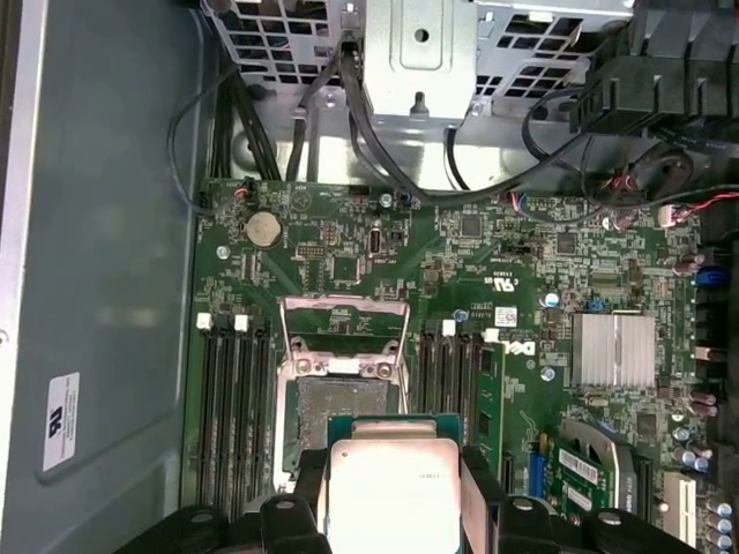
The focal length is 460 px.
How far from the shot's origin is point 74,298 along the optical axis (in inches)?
6.22

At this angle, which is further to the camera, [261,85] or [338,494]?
[261,85]

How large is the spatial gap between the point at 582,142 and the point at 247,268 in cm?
21.3

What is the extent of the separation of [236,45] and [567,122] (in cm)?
20.8

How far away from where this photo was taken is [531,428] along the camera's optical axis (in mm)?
269

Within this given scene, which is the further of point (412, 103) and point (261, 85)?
point (261, 85)

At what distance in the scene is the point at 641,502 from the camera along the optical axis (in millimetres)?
258

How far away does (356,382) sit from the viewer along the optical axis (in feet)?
0.861

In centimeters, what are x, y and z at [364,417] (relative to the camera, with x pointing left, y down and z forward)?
(0.1, 4.6, 15.5)

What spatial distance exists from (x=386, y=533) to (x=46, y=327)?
0.415ft

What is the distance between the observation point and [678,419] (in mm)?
271

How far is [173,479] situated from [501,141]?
0.283 meters

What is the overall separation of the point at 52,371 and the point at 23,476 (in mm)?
32

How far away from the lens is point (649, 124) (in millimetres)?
216

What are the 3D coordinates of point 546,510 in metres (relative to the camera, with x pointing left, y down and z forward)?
(-0.041, 0.052, 0.104)

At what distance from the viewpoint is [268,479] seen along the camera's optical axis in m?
0.262

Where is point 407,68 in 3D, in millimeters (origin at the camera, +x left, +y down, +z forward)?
(-17, -91, 194)

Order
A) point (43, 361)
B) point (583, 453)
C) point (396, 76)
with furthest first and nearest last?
1. point (583, 453)
2. point (396, 76)
3. point (43, 361)

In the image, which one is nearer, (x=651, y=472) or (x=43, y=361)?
(x=43, y=361)

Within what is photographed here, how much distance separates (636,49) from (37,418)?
275 millimetres

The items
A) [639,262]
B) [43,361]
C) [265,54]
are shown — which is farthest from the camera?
[639,262]

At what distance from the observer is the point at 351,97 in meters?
0.206

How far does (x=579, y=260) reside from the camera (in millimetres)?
275
